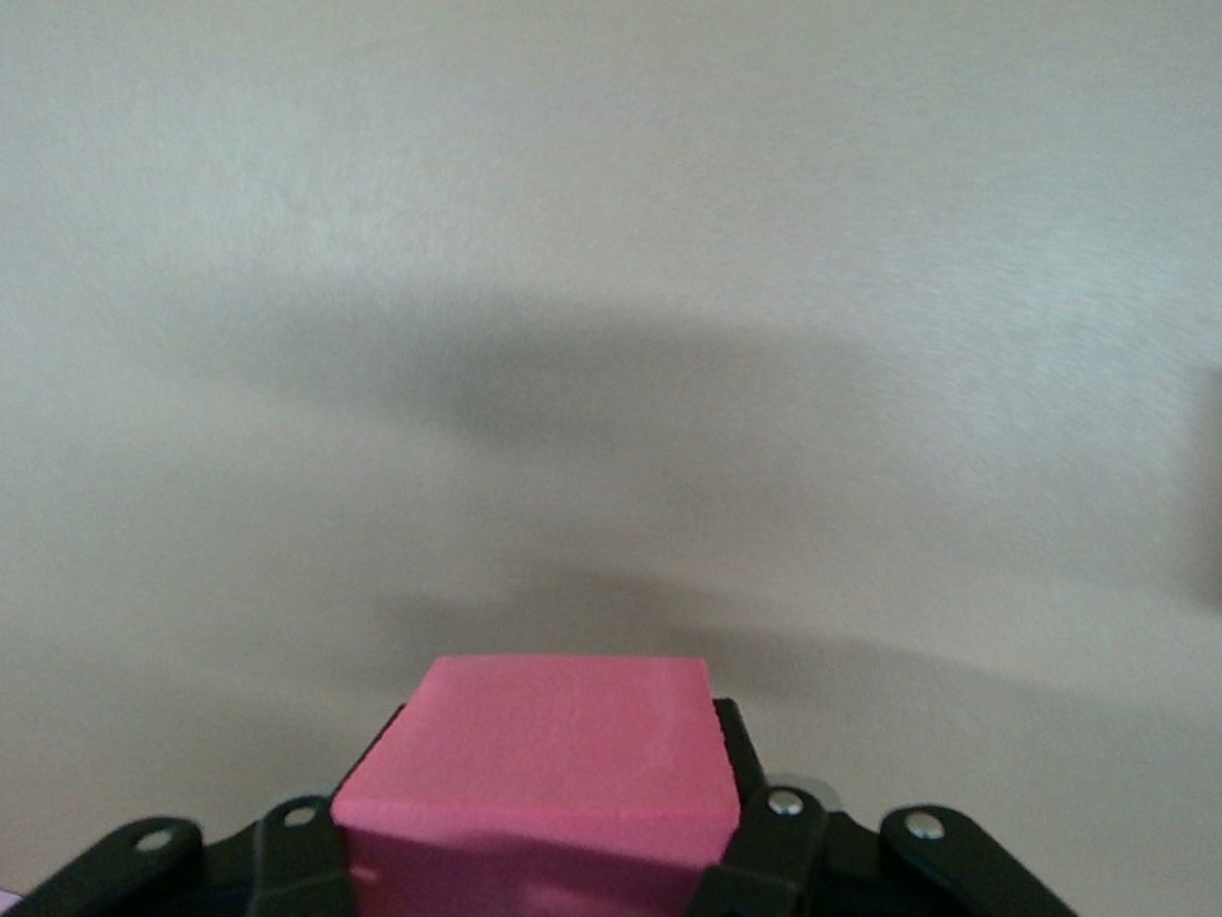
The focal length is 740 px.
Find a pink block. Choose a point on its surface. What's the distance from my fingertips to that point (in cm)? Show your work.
Where the fingertips would meet: at (566, 730), depth ~ 16.4 cm
Pink block: at (537, 784), depth ~ 11.1 cm
Forward = object depth - fingertip depth = 11.1 - 16.4 = -5.3 cm
Right of the fingertips ~ -0.1 cm
Down from the fingertips ~ -1.1 cm
Distance = sqrt(forward**2 + right**2 + down**2) = sqrt((-5.3)**2 + (-0.1)**2 + (-1.1)**2) = 5.4 cm
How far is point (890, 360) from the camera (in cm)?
19.5
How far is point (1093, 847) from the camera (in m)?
0.201
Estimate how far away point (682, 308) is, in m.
0.206
